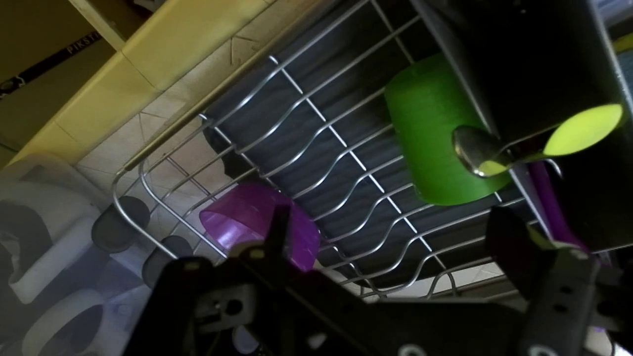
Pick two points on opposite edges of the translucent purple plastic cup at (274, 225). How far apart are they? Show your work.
Actual size ≈ 10.6 cm
Opposite edges: (204, 208), (320, 236)
Size in pixels = √((320 − 204)² + (236 − 208)²) = 119 px
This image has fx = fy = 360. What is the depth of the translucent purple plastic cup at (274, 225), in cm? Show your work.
Depth = focal length × actual size / size in pixels = 360 × 10.6 / 119 = 32.1 cm
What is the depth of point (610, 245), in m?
0.221
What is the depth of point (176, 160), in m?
0.380
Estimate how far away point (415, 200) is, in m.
0.354
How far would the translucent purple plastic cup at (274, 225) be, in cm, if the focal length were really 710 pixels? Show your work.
Depth = focal length × actual size / size in pixels = 710 × 10.6 / 119 = 63.2 cm
